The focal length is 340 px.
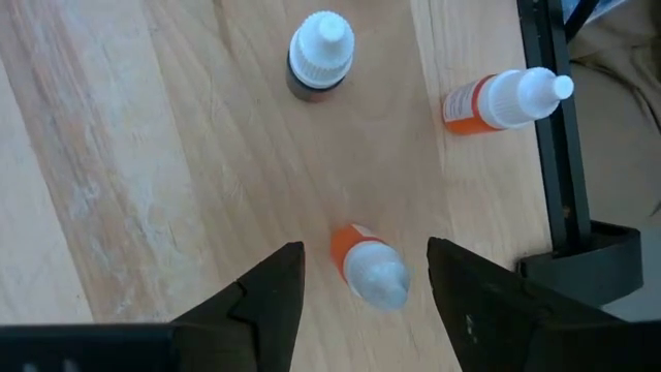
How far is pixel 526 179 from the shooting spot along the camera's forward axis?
13.9 centimetres

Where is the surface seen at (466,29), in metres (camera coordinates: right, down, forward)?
(0.052, -0.062, 0.129)

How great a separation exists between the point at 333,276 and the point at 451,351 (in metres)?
0.063

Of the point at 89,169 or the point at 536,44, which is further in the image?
the point at 536,44

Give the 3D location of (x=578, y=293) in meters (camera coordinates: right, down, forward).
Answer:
(0.104, 0.044, 0.140)

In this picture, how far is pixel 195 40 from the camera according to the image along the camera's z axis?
0.114m

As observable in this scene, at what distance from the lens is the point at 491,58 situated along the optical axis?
0.431ft

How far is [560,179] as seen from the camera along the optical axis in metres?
0.143

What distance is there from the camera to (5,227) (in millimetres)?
111

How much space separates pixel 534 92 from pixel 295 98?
0.075 meters

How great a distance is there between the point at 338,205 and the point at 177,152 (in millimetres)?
61

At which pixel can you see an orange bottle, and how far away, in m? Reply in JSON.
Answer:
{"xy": [369, 269], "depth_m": 0.093}

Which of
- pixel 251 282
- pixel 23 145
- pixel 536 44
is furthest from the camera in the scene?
pixel 536 44

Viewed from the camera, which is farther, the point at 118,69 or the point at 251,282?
the point at 118,69

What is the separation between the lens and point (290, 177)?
12.4 cm

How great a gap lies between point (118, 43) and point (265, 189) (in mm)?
69

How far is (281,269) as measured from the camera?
0.081 metres

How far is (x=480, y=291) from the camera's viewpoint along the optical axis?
7.3cm
